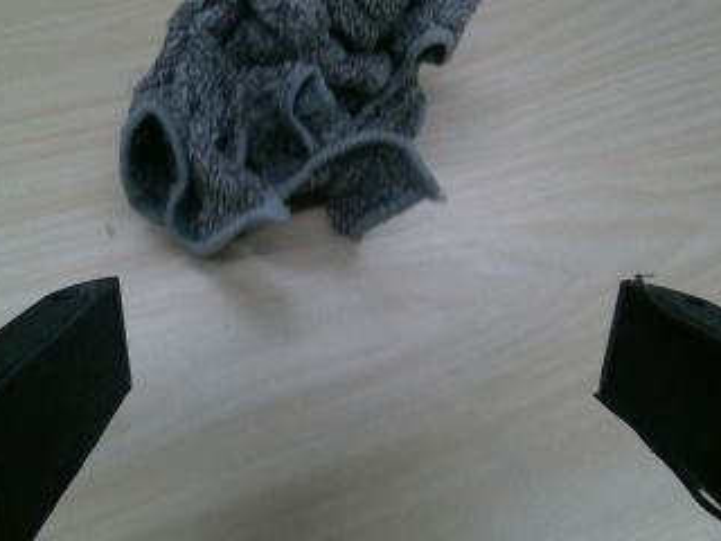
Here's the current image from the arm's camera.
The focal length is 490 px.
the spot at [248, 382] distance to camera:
6.0in
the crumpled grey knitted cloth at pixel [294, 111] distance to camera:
6.4in
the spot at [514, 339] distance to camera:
6.6in
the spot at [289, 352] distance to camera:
6.2in
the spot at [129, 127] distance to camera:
5.9in
